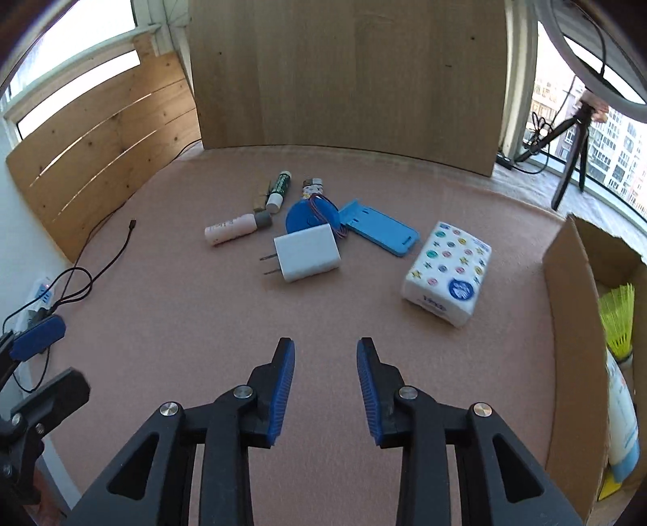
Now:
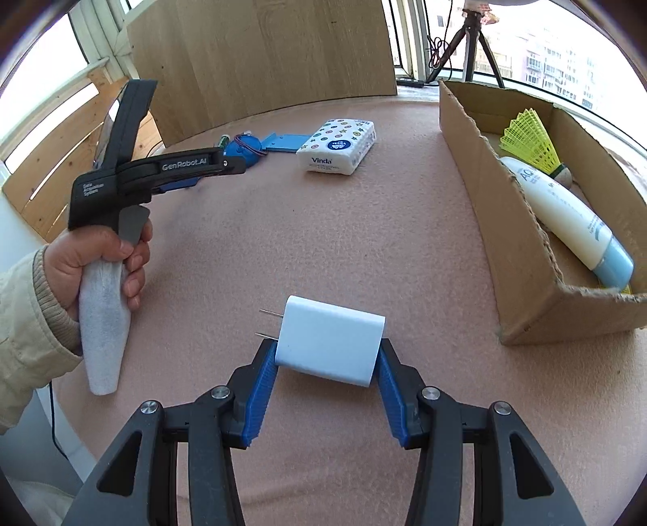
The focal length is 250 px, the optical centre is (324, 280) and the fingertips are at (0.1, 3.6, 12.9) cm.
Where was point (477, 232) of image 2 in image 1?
[550, 428]
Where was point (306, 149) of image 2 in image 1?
[421, 280]
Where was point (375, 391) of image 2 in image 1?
out of view
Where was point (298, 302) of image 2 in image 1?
out of view
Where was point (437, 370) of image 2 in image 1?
out of view
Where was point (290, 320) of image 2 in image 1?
out of view
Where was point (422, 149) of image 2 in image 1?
[525, 291]
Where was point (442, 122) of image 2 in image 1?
[549, 257]
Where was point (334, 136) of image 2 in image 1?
[455, 269]
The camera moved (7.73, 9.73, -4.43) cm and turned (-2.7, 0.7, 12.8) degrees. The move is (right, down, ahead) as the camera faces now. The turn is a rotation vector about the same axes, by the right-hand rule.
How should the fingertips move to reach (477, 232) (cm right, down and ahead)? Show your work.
Same point in image 1: (550, 428)
Lens distortion: too large to triangulate
Depth by eye ≈ 15.1 cm
Right of the camera ≈ 10.9 cm
Down from the camera ≈ -3.4 cm
From the fingertips = (right, down, depth) - fingertips = (10.9, -3.4, 15.1) - (0.1, 3.6, 12.9) = (10.8, -7.0, 2.2) cm
Between the fingers? no
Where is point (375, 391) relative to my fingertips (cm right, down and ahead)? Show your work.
Same point in image 1: out of view, so can't triangulate
Depth by eye ≈ 11.7 cm
Right of the camera ≈ 2.6 cm
Down from the camera ≈ 5.7 cm
From the fingertips = (right, down, depth) - fingertips = (2.6, 5.7, 11.7) - (0.1, 3.6, 12.9) = (2.5, 2.1, -1.2) cm
Between the fingers? maybe
